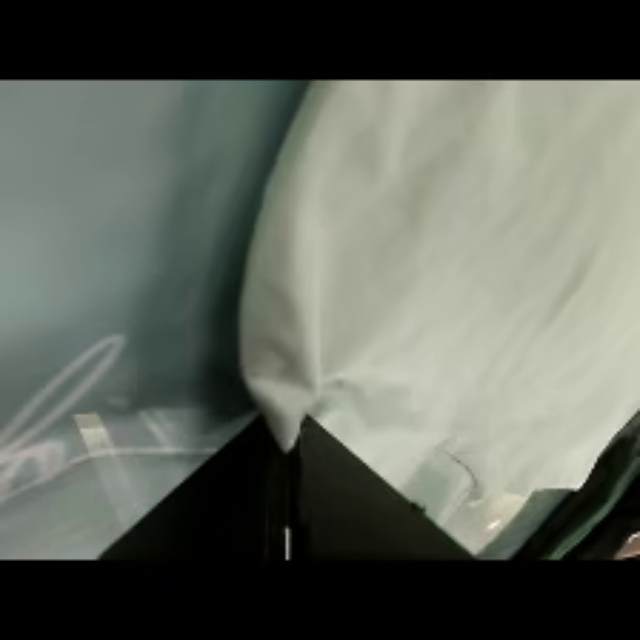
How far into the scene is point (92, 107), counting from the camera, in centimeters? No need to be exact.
around 9 cm
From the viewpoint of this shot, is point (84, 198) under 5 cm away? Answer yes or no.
no
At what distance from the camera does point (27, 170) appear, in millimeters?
around 95 mm
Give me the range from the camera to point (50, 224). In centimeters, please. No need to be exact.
around 10 cm
